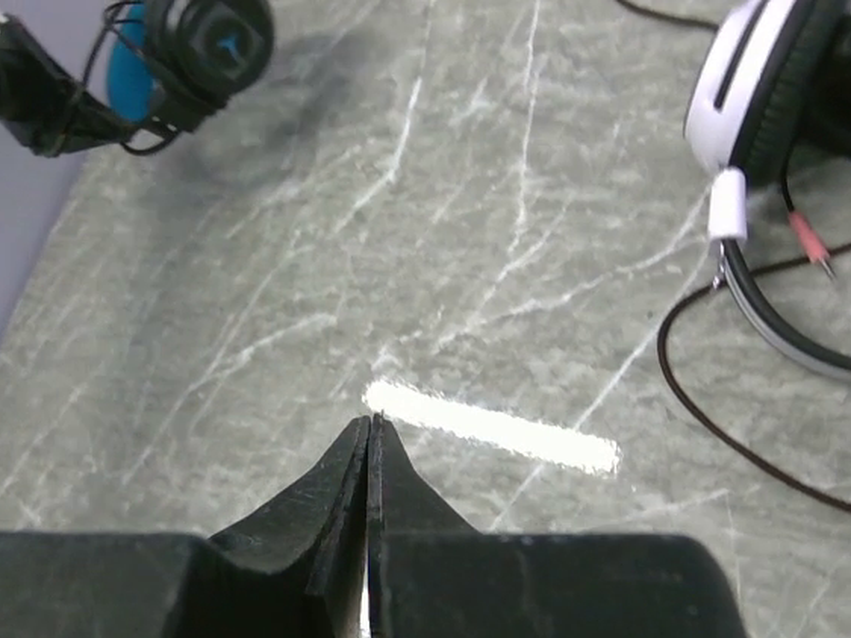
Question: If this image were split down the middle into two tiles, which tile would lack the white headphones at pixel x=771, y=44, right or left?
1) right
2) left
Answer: 2

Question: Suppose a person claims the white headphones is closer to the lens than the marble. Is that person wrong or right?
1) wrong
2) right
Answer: 2

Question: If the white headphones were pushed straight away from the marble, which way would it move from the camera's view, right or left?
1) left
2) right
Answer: 2

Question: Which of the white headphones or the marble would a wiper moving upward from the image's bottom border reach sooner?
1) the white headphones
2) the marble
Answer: 2

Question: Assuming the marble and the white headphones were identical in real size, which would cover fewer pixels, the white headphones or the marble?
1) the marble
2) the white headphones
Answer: 1

